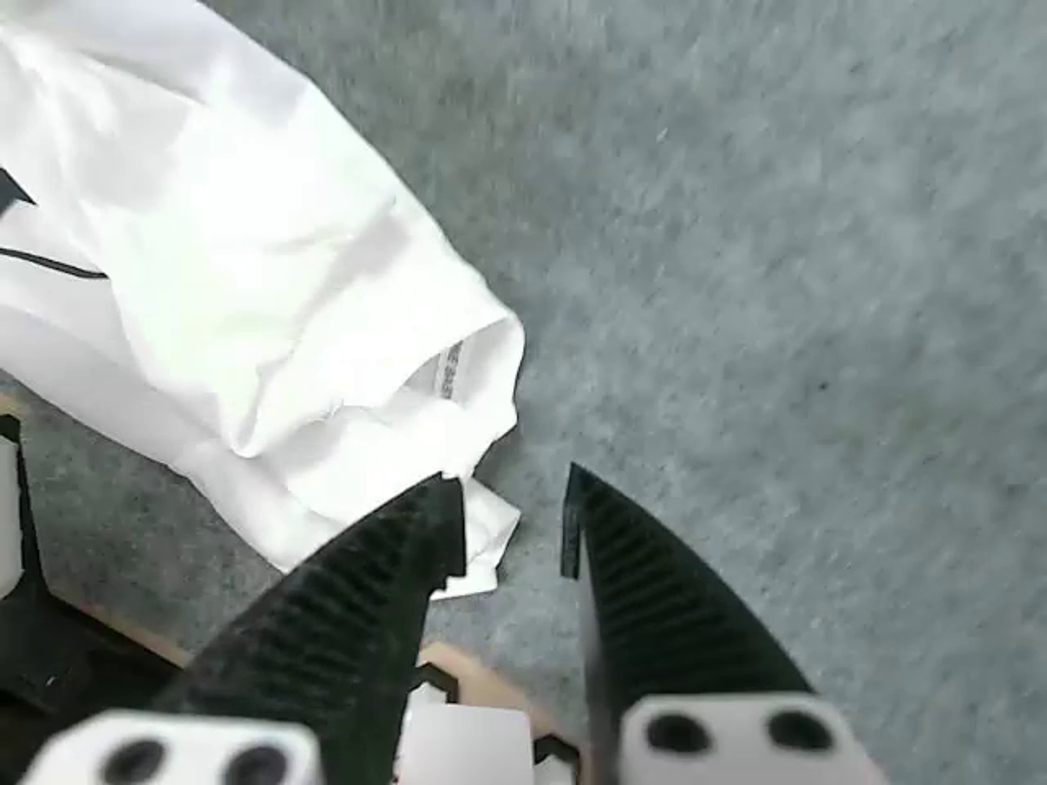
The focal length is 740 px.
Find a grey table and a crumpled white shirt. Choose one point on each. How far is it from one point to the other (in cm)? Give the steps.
Grey table: at (784, 244), depth ≈ 24.5 cm
Crumpled white shirt: at (244, 278), depth ≈ 25.2 cm
Difference across the image ≈ 18.0 cm
Depth difference = 25.2 - 24.5 = 0.7 cm
Distance = sqrt(difference across the image^2 + depth difference^2) = sqrt(18.0^2 + 0.7^2) = 18.0 cm
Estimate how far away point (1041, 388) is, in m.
0.25
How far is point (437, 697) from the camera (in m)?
0.27
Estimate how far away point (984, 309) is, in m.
0.25
